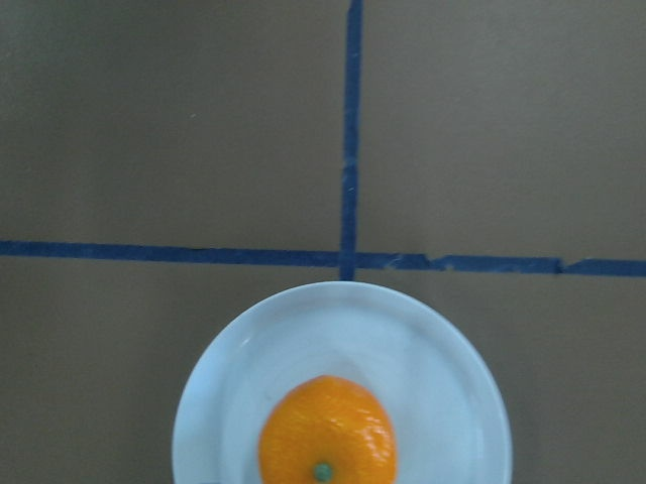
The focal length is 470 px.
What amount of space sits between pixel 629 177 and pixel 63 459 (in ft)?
1.264

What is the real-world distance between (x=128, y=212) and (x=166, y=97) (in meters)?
0.079

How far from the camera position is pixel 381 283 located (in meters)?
0.284

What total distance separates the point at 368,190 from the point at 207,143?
108 millimetres

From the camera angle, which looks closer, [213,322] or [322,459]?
[322,459]

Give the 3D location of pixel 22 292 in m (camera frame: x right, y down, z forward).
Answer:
(-0.194, 0.034, 0.300)

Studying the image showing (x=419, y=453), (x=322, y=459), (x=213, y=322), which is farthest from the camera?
(x=213, y=322)

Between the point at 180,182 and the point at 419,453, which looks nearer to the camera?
the point at 419,453

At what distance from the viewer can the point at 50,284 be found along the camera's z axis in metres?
0.299

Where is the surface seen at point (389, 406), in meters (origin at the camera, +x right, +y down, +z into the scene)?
(0.038, 0.097, 0.272)

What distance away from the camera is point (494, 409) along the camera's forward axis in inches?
10.10

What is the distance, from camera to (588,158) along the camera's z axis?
0.282 metres

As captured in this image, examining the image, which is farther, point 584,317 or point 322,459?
point 584,317

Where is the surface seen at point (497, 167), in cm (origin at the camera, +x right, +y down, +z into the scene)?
(10.6, -4.4, 28.5)

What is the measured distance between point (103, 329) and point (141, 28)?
0.654 feet

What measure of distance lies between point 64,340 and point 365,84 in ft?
0.822

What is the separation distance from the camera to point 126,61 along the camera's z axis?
0.310 meters

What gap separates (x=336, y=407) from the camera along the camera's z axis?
9.30 inches

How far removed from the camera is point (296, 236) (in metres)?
0.290

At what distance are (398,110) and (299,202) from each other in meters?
0.085

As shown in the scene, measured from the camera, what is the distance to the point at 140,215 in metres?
0.299

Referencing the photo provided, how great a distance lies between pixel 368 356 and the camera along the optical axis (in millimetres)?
274

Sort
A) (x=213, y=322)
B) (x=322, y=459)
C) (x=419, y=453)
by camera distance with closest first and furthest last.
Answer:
(x=322, y=459)
(x=419, y=453)
(x=213, y=322)
